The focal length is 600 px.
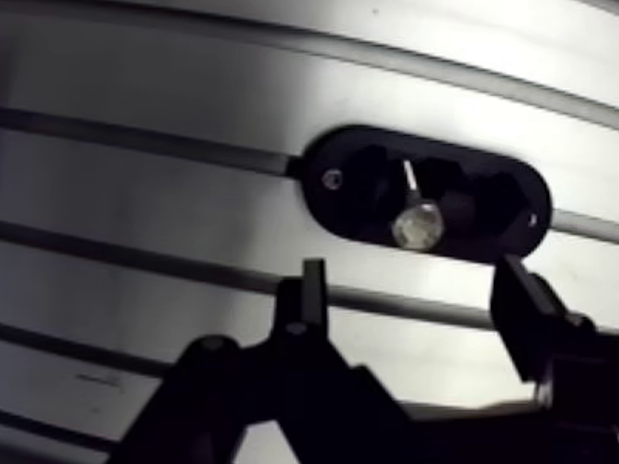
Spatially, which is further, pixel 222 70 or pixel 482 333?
pixel 482 333

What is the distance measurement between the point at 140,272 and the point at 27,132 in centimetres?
7.8

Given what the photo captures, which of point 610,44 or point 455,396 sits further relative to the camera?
point 455,396

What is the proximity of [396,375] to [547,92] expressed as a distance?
141mm

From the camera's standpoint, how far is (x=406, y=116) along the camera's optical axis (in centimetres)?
23.1

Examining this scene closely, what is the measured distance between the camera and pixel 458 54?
22.4cm

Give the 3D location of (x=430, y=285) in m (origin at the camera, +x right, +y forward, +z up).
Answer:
(0.051, 0.247, -0.023)

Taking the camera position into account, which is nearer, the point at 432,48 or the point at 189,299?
the point at 432,48

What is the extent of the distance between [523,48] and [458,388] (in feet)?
0.503

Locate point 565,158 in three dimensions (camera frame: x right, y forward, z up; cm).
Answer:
(10.9, 23.6, 3.1)

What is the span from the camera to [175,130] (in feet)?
0.753

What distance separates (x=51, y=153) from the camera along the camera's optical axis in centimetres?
23.1

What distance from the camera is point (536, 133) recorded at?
233 millimetres

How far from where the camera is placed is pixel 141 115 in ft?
0.746

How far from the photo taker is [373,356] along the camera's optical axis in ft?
0.839

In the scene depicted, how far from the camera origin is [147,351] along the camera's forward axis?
0.253 meters

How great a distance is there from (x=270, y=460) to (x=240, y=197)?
0.127 m

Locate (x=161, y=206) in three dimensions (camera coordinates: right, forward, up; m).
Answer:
(-0.060, 0.237, 0.010)

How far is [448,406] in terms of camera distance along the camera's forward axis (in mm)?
264

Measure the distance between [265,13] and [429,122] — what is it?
0.078m

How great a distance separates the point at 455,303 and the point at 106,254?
153mm
